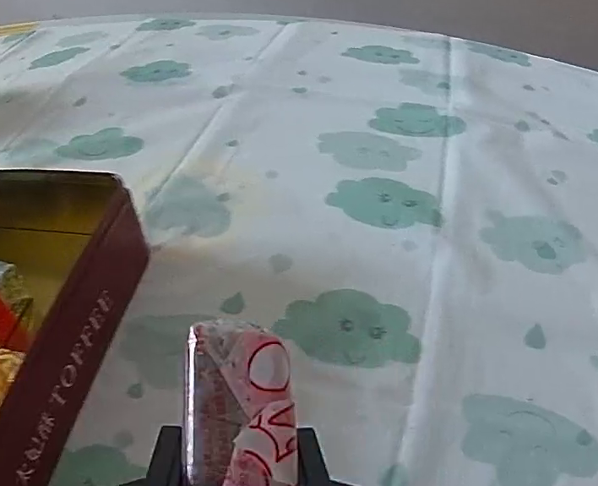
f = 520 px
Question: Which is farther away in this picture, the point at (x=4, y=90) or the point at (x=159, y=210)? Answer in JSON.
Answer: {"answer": "point at (x=4, y=90)"}

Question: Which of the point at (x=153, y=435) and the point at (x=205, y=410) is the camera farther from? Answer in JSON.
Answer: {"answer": "point at (x=153, y=435)"}

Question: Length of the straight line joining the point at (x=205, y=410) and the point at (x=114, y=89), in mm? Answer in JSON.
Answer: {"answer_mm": 397}

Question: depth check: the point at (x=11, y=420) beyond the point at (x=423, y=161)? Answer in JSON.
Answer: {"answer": false}

